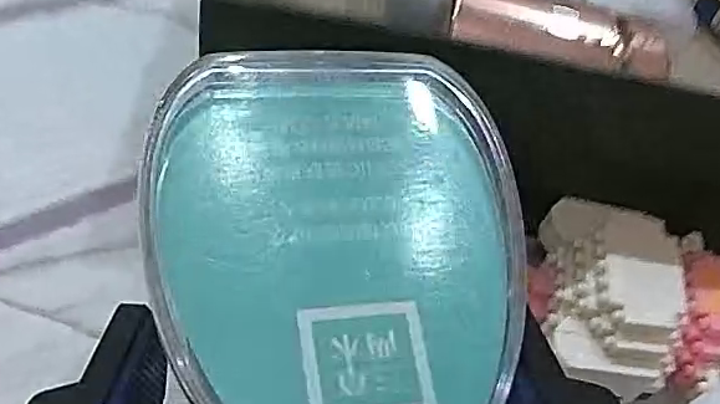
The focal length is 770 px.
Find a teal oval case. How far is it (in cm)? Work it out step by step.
Pixel: (335, 234)
Endpoints: (153, 292), (522, 292)
Apparent size = 522 - 153 = 369 px
Real size ~ 4.9 cm
Depth = focal length * real size / apparent size = 770 * 4.9 / 369 = 10.2 cm
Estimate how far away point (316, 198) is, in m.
0.102
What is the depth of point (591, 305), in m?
0.146
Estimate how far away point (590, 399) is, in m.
0.089
